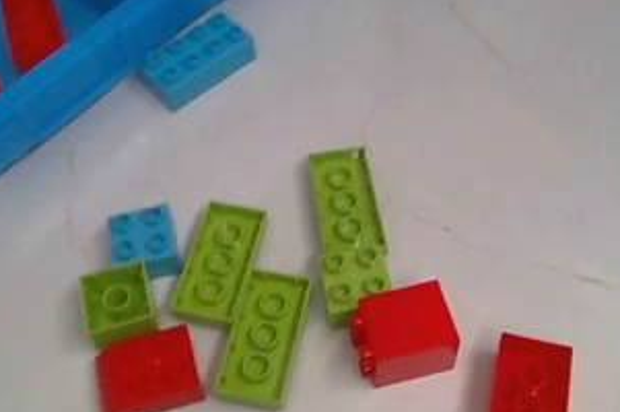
Question: Reading this photo right to left, which comes first, the lime square brick @ (x=118, y=297) or the long lime brick @ (x=229, y=235)?
Answer: the long lime brick

Question: Panning a tight window horizontally from the lime square brick @ (x=118, y=297) toward the red rectangular plastic brick @ (x=530, y=384): is that a pan to the left or right?
Answer: right

Question: If a box is put right beside the red rectangular plastic brick @ (x=530, y=384) on its right-hand side in the picture, is it horizontally closer to the long lime brick @ (x=229, y=235) than the red rectangular plastic brick @ (x=530, y=384) is?
Answer: no

